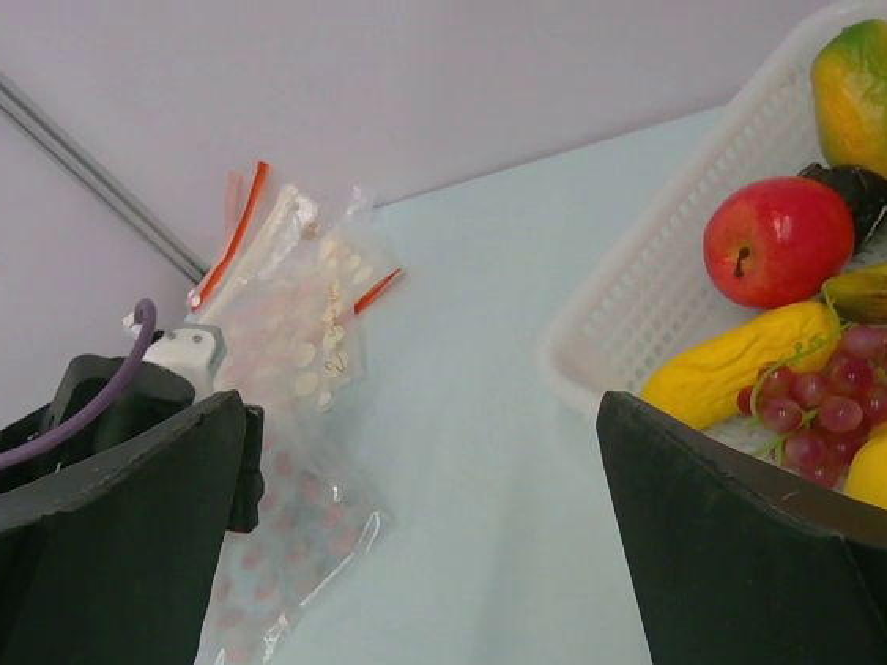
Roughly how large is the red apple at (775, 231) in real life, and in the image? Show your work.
Actual span ≈ 7.2 cm
Endpoints: (762, 180), (793, 302)
Span in pixels = √((793 - 762)² + (302 - 180)²) = 126 px
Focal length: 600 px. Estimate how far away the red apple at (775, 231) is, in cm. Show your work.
Distance from the camera = focal length · actual span / span in pixels = 600 · 7.2 / 126 = 34.3 cm
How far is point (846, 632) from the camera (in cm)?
6.2
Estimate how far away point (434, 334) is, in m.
0.623
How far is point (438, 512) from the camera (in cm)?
46.8
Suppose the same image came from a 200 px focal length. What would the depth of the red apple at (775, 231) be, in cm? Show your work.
Distance from the camera = focal length · actual span / span in pixels = 200 · 7.2 / 126 = 11.4 cm
